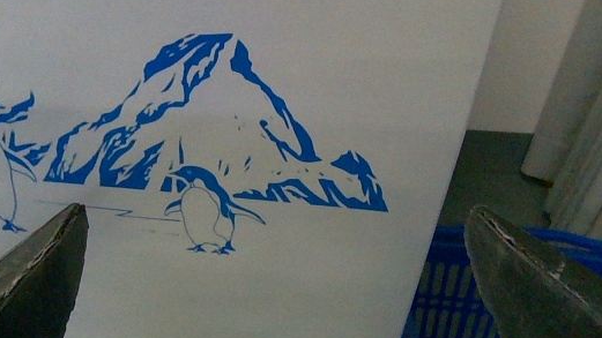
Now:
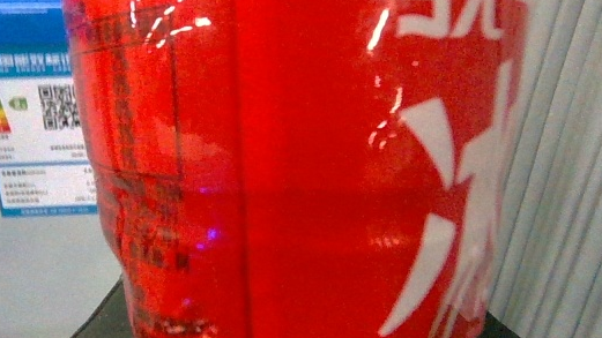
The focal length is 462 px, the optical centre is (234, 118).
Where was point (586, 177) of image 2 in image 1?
out of view
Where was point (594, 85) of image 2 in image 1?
out of view
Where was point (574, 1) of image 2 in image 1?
out of view
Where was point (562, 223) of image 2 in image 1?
out of view
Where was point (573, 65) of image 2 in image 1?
out of view
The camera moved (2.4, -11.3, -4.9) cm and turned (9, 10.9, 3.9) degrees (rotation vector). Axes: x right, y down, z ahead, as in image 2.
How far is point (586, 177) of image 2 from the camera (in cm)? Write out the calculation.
Same point in image 1: out of view, so can't triangulate
Depth ≈ 53.1 cm
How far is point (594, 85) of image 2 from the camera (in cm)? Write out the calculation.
Same point in image 1: out of view, so can't triangulate
Depth ≈ 50.5 cm
